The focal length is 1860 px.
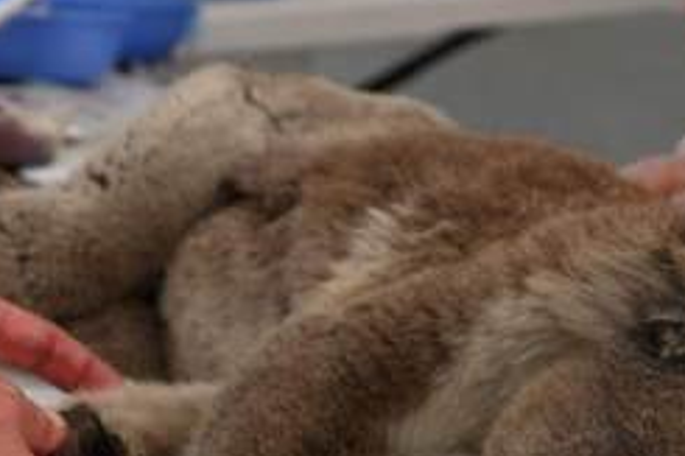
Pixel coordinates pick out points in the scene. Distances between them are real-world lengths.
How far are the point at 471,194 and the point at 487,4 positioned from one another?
5.89 ft

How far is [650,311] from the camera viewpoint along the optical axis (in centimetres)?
144

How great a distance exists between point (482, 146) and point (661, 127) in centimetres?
289

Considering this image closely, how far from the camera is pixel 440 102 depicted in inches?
187

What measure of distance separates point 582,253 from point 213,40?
1847 mm

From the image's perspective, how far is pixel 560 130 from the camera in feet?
15.5

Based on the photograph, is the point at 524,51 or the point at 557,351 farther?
the point at 524,51

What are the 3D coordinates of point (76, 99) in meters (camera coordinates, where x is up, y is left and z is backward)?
(0.19, 0.38, -2.69)

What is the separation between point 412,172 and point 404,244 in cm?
12

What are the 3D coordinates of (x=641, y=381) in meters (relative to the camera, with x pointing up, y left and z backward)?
(-0.12, -0.23, -1.46)

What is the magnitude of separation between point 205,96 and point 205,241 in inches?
7.7

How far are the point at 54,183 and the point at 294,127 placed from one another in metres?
0.33

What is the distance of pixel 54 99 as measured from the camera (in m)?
2.61

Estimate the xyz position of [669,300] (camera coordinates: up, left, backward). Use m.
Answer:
(-0.06, -0.25, -1.43)

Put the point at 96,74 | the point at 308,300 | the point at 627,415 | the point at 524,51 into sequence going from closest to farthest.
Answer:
the point at 627,415, the point at 308,300, the point at 96,74, the point at 524,51

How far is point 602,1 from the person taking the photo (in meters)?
3.67

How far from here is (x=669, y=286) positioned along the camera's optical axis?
1.43 m

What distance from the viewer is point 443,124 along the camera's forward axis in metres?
2.16

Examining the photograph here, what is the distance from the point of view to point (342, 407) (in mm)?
1535

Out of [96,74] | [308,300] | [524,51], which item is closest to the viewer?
[308,300]

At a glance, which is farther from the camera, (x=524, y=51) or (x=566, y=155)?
(x=524, y=51)

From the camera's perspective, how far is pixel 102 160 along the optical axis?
2040 mm

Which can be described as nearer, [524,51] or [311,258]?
[311,258]
